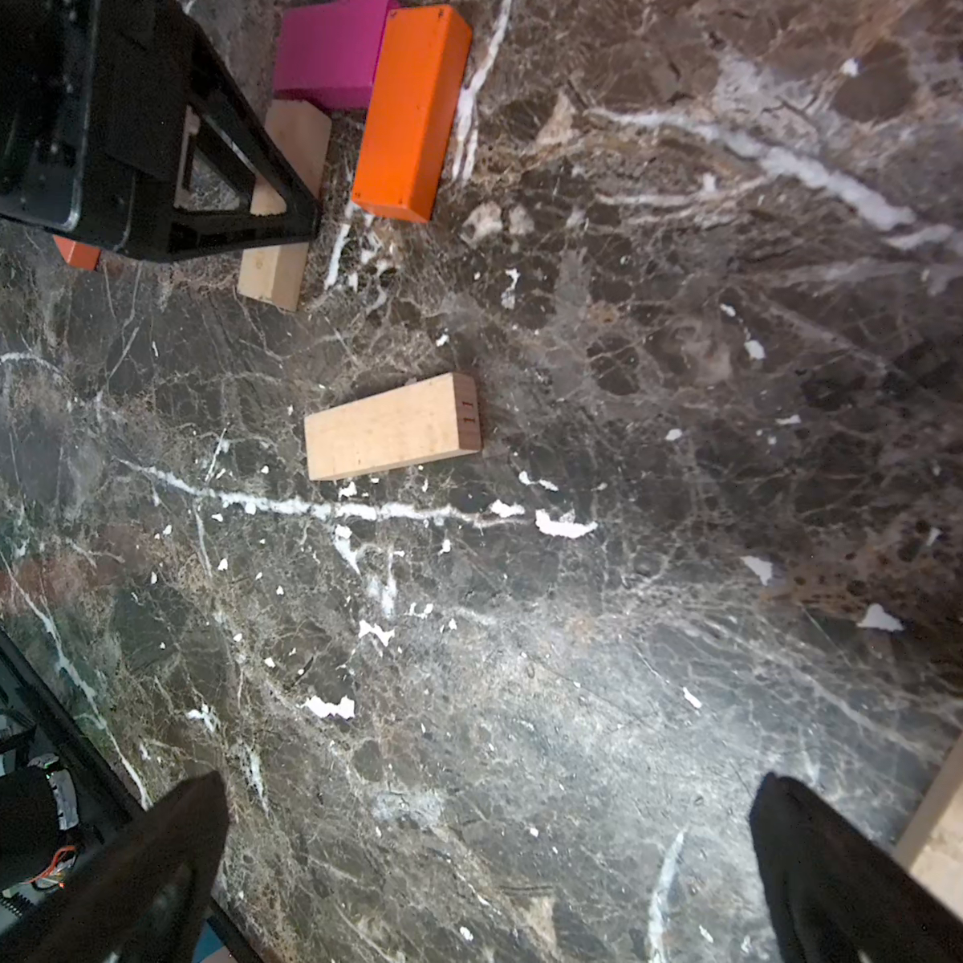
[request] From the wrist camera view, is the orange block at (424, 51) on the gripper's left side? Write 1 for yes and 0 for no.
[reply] 1
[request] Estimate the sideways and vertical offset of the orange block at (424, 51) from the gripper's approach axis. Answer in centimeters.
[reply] left by 2.2 centimeters; up by 13.2 centimeters
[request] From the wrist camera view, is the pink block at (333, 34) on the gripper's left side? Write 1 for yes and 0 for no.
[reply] 1
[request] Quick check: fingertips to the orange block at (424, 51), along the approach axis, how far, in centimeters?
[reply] 16.4 centimeters
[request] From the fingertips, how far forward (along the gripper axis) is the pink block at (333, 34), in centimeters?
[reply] 19.4 centimeters
